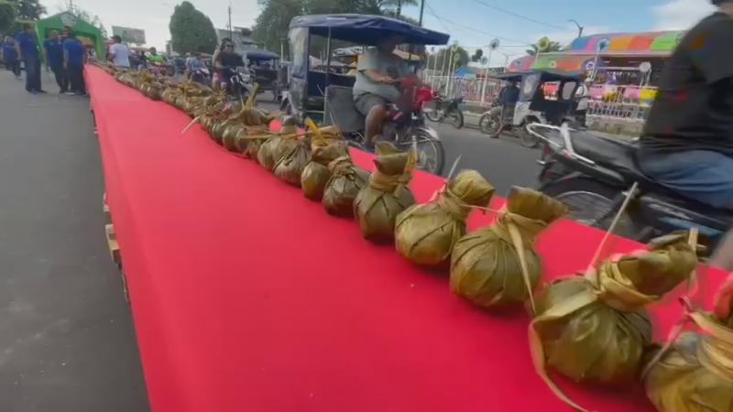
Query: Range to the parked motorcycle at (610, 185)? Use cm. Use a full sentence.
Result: The camera is separated from the parked motorcycle at (610, 185) by 288.5 cm.
